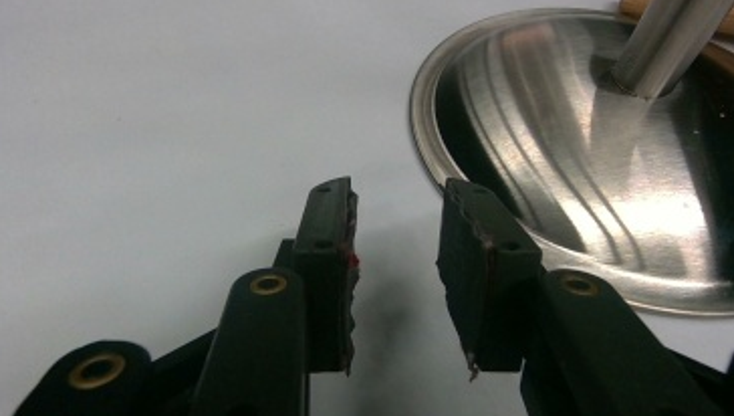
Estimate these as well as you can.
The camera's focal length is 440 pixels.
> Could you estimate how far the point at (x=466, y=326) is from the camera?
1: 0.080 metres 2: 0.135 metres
1
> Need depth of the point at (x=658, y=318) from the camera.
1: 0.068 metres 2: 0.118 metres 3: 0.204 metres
2
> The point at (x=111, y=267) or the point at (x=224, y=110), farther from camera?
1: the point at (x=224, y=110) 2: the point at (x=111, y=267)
1
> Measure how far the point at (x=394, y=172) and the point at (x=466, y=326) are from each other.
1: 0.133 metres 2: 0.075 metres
2
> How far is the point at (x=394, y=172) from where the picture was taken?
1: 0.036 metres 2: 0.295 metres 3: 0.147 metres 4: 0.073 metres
3
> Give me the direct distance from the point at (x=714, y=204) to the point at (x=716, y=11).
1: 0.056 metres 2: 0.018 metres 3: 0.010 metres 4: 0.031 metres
1
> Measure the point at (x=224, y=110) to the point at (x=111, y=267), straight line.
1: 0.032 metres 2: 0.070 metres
2
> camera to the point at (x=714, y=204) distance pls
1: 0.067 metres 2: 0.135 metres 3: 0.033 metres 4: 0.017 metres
2
